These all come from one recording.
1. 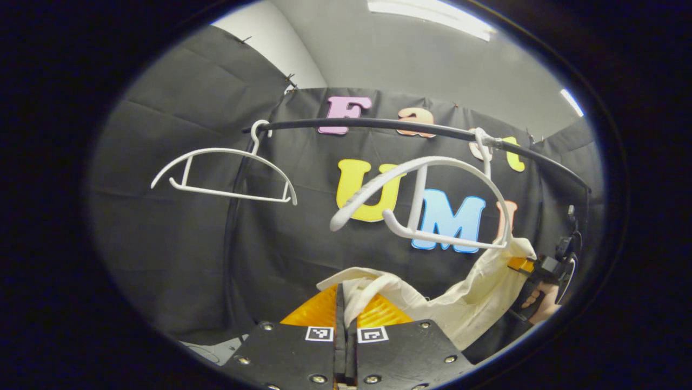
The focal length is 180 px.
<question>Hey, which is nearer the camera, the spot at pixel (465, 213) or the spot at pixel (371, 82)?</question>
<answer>spot at pixel (465, 213)</answer>
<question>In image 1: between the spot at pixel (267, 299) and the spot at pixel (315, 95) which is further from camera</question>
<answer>spot at pixel (315, 95)</answer>
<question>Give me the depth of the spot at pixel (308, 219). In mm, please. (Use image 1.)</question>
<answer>864</answer>
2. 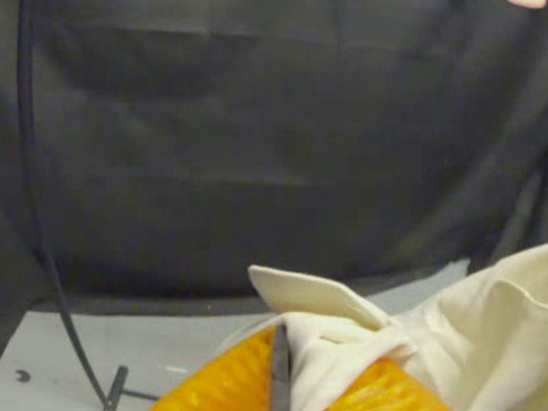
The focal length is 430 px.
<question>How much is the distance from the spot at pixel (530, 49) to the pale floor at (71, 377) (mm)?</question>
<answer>1816</answer>
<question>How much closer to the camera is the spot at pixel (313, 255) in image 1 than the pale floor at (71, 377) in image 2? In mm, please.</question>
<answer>259</answer>
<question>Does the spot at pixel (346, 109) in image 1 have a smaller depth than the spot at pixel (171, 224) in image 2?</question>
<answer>Yes.</answer>
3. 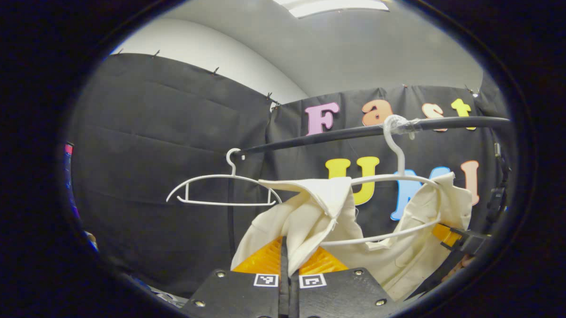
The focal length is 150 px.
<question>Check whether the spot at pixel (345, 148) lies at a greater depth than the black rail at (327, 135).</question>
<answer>Yes.</answer>
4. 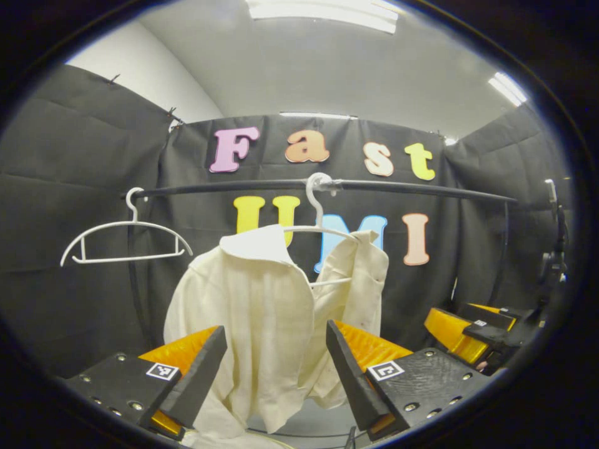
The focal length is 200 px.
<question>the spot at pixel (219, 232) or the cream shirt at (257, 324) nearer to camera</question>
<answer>cream shirt at (257, 324)</answer>
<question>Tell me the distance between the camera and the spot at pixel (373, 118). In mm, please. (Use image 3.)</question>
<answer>811</answer>
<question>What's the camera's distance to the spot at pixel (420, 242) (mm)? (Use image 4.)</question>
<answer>940</answer>
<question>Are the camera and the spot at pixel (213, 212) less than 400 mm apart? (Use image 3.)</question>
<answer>No.</answer>
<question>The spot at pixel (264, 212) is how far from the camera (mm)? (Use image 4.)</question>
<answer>1002</answer>
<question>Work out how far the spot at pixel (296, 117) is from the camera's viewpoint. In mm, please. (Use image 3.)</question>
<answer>1194</answer>
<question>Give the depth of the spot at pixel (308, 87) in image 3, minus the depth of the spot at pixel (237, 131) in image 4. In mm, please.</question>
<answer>1217</answer>
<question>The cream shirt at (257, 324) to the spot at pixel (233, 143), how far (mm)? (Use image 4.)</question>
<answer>1101</answer>
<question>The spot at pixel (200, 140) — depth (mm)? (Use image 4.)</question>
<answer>1032</answer>
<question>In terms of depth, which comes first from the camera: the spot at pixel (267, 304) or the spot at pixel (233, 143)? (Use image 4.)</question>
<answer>spot at pixel (267, 304)</answer>
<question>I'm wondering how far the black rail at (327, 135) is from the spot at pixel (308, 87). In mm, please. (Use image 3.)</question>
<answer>2419</answer>
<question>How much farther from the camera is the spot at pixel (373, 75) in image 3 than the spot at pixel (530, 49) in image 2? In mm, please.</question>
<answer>519</answer>
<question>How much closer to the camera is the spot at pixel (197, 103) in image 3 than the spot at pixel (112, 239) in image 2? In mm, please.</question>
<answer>281</answer>
